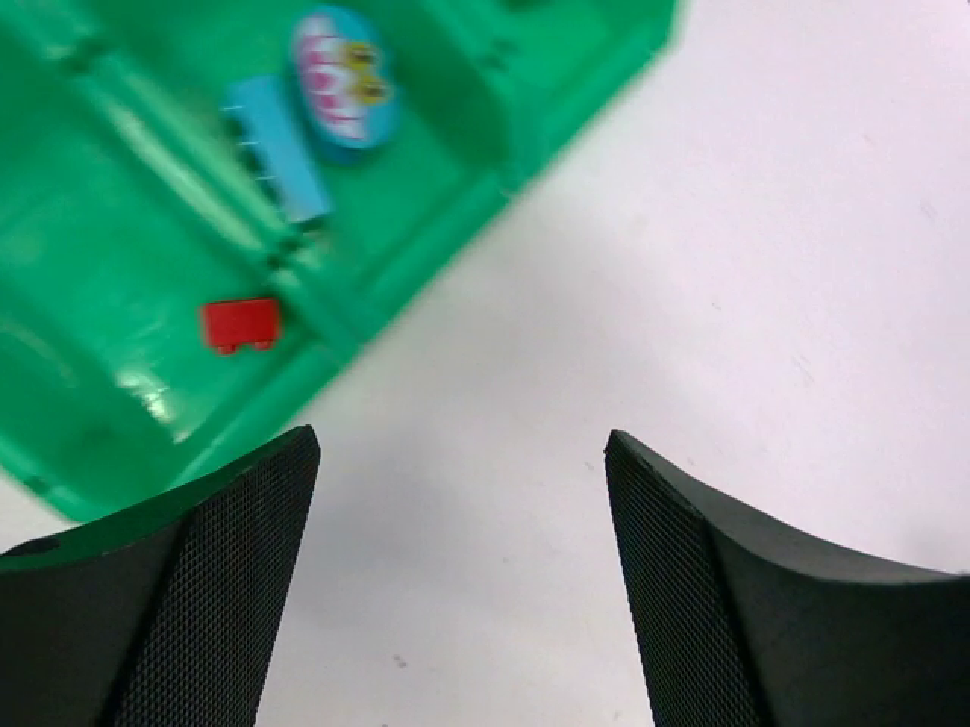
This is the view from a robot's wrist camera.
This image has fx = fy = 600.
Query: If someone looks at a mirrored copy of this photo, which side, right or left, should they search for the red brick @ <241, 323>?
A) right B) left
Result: A)
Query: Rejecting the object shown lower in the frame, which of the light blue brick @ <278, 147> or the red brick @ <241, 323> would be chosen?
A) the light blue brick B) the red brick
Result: A)
